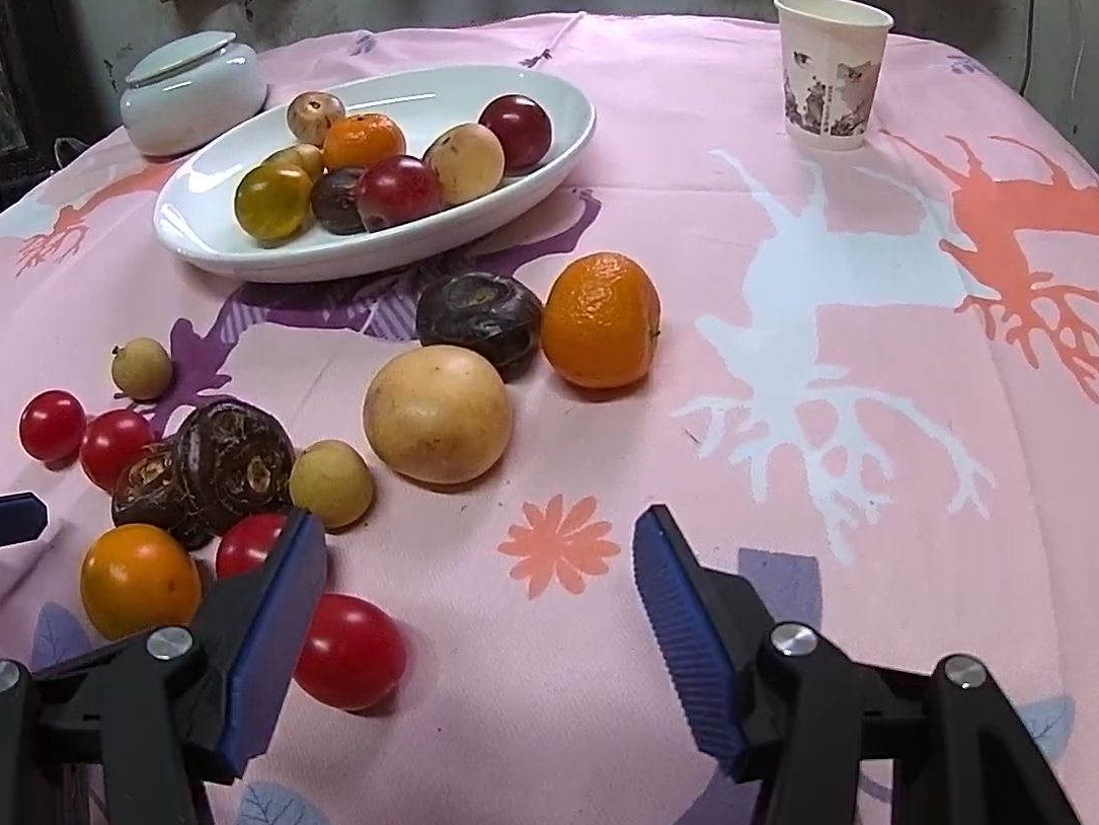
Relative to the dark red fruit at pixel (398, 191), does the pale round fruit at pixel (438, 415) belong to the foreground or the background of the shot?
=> The foreground.
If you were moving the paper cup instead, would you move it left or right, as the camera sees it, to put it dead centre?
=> Left.
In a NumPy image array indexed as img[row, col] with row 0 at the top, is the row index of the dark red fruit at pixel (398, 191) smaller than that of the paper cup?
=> No.
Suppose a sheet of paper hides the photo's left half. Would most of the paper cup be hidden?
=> No.
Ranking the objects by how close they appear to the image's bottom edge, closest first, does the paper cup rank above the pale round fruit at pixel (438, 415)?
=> No.
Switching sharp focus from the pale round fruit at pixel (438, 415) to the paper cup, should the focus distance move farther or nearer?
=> Farther.
